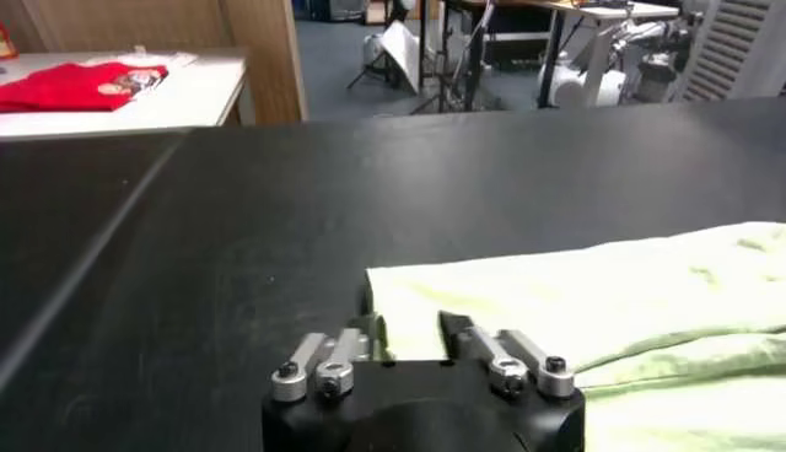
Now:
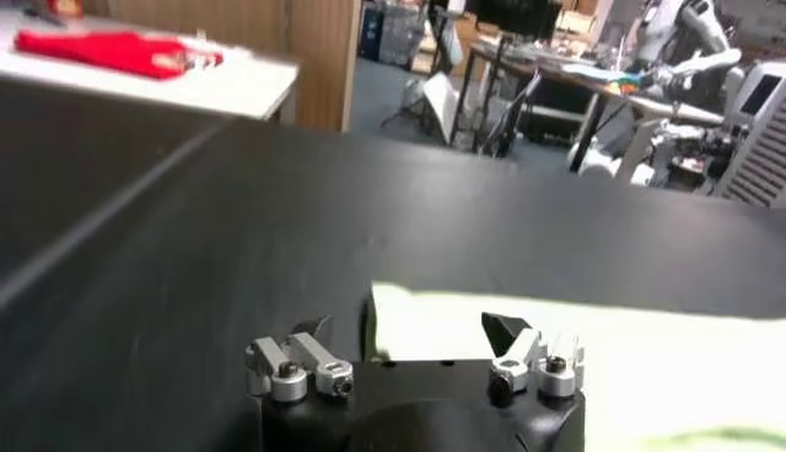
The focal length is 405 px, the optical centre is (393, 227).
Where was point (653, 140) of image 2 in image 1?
[616, 45]
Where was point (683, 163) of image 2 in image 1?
[653, 60]
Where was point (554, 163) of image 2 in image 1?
[525, 89]
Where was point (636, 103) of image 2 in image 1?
[590, 13]
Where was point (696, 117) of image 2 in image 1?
[651, 13]
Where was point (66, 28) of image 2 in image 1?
[6, 75]
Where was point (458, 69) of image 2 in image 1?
[413, 12]
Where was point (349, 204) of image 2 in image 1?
[309, 194]
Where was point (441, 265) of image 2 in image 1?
[397, 232]
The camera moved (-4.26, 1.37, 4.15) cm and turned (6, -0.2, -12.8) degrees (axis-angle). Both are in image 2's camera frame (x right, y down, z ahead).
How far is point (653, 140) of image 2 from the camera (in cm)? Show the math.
In image 1: (616, 45)
Lens distortion: small
With the camera's turn undone = (616, 45) rotated by (-6, 0.2, 12.8) degrees = (639, 145)
Shift in x = 639 - 653 = -14 px
Pixels from centre = 639 - 393 = 246 px
Depth = (focal length * move right - pixels from centre * move ahead) / shift = (405 * (-4.26) - 246 * 4.15) / (-14) = (-1725.3 - 1020.9) / (-14) = -2746.2 / (-14) = 196.2 cm
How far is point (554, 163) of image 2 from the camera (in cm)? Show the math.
In image 1: (525, 89)
Lens distortion: small
With the camera's turn undone = (525, 89) rotated by (-6, 0.2, 12.8) degrees = (545, 166)
Shift in x = 545 - 554 = -9 px, too small to triangulate
Estimated depth ≈ 333.4 cm
